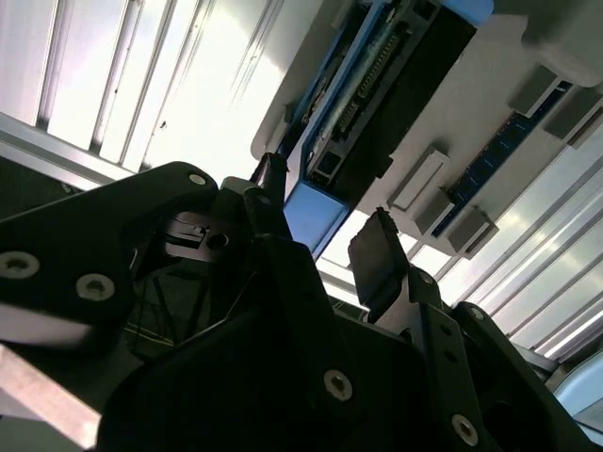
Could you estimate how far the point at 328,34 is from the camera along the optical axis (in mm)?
245

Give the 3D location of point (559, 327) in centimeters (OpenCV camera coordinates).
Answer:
(27.4, 10.9, 39.1)

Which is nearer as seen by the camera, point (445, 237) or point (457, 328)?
point (457, 328)

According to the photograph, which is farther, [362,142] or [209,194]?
[362,142]

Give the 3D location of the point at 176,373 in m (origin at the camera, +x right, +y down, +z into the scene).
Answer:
(-0.020, 0.025, 0.062)

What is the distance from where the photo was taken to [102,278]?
0.064m

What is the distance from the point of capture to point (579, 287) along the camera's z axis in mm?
363

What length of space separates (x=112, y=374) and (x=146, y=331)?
1.519 metres

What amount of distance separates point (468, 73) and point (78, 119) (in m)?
0.283

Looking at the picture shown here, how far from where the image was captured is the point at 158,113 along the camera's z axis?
277 millimetres

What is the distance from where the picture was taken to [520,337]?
399 millimetres

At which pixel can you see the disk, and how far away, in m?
[316, 212], 0.137 m

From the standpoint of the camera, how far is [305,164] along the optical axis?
14.2 cm

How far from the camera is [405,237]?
0.334 metres

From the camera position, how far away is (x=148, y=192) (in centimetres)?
8.9

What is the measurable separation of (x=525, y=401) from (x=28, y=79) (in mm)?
335

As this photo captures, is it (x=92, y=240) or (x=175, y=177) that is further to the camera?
(x=175, y=177)

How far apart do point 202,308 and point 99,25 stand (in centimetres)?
115.5
